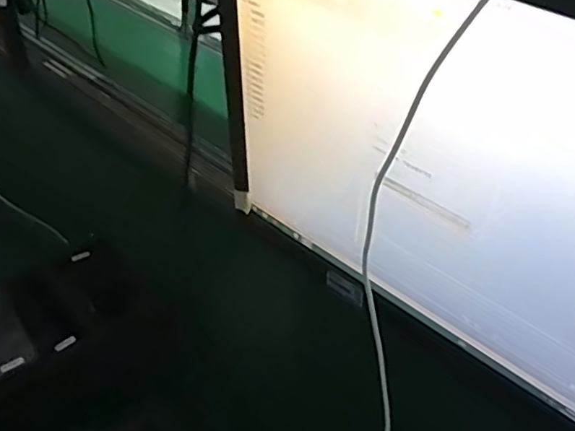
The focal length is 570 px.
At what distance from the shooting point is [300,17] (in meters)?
0.377

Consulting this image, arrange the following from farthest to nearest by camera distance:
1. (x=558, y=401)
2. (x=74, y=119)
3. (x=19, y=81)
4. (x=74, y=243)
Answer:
1. (x=74, y=119)
2. (x=19, y=81)
3. (x=74, y=243)
4. (x=558, y=401)

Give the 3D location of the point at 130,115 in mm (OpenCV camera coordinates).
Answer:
(-432, -276, 1546)

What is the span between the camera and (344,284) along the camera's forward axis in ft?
1.649

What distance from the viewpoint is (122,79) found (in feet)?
4.696

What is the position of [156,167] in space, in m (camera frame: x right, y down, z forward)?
(-0.237, -0.088, 1.017)

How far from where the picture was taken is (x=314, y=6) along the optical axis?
0.364m

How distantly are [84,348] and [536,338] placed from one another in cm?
74.6

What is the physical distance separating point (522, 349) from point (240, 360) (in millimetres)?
310

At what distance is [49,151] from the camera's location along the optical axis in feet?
4.818

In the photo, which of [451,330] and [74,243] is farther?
[74,243]

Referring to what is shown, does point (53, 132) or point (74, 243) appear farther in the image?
point (53, 132)

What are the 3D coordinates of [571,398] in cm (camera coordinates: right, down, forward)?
(19.8, 12.7, 40.1)

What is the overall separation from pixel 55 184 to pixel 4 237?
0.224m

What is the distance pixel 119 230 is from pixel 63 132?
61.0 centimetres

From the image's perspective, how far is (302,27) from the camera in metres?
0.381

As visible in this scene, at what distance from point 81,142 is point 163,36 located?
0.378m

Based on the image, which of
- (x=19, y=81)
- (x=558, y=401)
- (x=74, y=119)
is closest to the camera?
(x=558, y=401)

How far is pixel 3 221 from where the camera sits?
154.4 cm

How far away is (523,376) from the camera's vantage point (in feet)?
1.376

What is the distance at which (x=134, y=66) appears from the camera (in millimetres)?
1390

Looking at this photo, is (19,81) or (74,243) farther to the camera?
(19,81)

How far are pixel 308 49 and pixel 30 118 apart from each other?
4.047 ft
